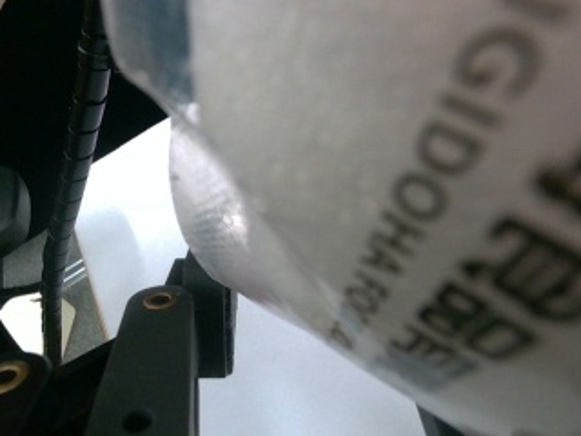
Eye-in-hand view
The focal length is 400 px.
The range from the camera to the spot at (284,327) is 9.1 inches.
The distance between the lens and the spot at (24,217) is 8.9 inches.
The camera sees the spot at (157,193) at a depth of 12.9 inches.
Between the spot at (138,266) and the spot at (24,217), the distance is 3.3 inches.
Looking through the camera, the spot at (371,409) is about 7.7 inches away.
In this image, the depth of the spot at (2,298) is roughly 44.1 inches.
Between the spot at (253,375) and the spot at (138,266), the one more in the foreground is the spot at (253,375).
